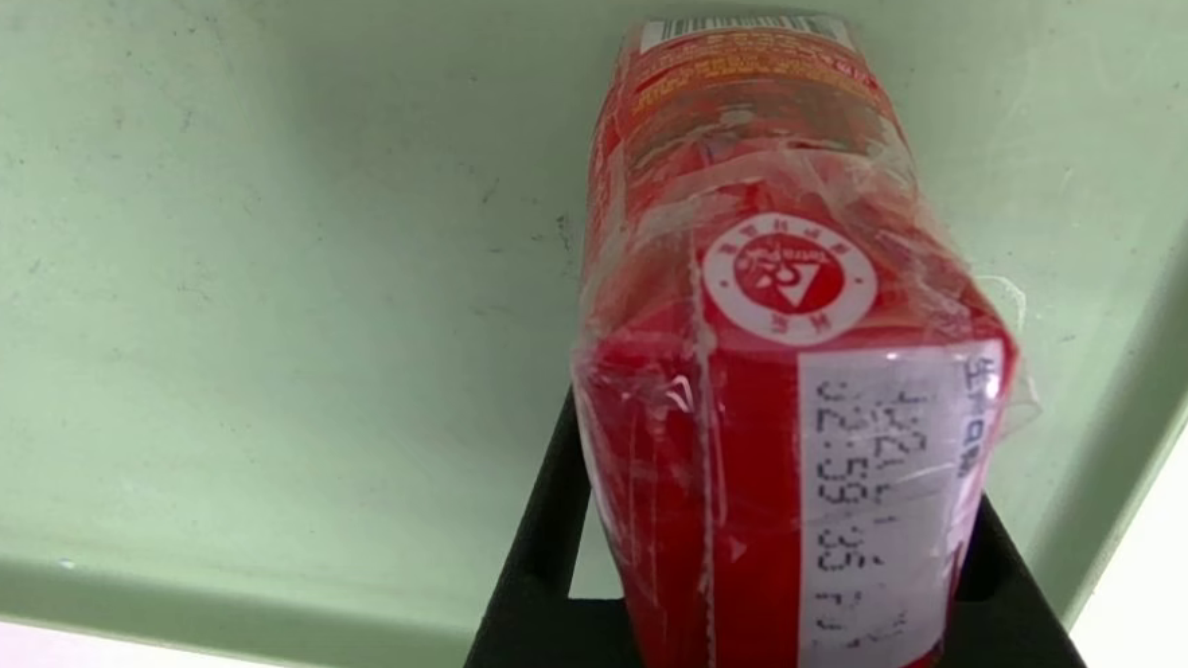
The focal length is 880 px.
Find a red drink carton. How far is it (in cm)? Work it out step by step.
Pixel: (790, 481)
Edges: (575, 379), (1015, 379)
Size in the image = 1015 − 575 = 440 px
Real size ≈ 3.1 cm
Depth = focal length × real size / size in the image = 880 × 3.1 / 440 = 6.2 cm
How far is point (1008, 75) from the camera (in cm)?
12.9
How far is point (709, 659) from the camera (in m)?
0.069
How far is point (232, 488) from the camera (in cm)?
18.8
